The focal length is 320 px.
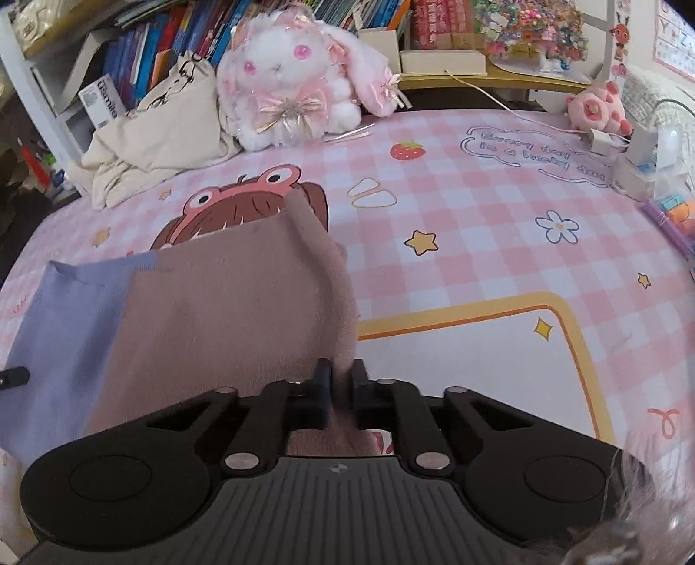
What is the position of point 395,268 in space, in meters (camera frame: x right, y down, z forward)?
(0.043, -0.016, 0.234)

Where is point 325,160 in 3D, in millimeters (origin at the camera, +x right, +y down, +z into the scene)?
(-12, -143, 339)

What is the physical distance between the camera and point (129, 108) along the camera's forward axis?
0.43 metres

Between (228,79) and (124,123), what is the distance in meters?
0.22

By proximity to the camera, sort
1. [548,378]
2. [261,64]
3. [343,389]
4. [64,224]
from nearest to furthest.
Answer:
[343,389] < [548,378] < [261,64] < [64,224]

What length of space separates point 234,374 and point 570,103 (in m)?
0.49

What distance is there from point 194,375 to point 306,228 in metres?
0.12

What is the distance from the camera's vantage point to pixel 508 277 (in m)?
0.21

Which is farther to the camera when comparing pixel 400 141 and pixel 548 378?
pixel 400 141

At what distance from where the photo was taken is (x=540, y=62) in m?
0.34

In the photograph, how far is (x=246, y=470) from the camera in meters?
0.05

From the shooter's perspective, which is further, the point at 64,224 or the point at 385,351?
the point at 64,224

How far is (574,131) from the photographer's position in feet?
1.01

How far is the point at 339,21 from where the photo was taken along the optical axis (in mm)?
349

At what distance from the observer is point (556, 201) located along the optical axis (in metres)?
0.25

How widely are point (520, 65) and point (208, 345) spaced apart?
55.6 cm

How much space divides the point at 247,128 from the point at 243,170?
5.7 cm

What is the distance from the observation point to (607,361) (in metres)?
0.16

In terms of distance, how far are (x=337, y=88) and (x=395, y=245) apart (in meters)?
0.21

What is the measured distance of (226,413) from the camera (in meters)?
0.08

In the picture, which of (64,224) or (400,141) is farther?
(64,224)

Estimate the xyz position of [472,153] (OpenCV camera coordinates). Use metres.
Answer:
(0.148, -0.148, 0.307)

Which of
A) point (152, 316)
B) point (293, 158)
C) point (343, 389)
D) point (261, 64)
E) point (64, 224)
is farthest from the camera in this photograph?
point (64, 224)
